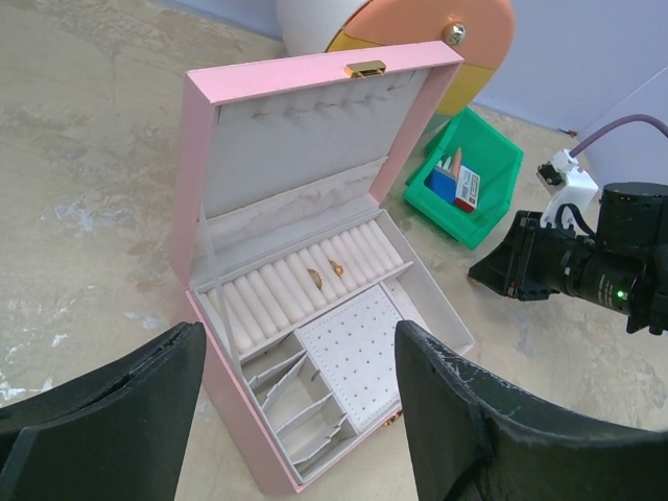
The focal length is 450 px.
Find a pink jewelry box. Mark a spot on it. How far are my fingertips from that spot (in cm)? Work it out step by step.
Where the fingertips would meet: at (298, 330), depth ≈ 14.8 cm
Pink jewelry box: at (294, 260), depth ≈ 41.3 cm
Ahead = object depth - fingertip depth = 41.3 - 14.8 = 26.5 cm
Right of the fingertips ≈ -1.7 cm
Down from the fingertips ≈ -2.0 cm
Distance = √(ahead² + right² + down²) = √(26.5² + (-1.7)² + (-2.0)²) = 26.6 cm
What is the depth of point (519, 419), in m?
0.07
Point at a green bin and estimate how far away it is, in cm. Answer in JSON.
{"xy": [492, 156], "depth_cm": 66.6}
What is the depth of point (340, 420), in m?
0.35
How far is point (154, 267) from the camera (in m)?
0.42
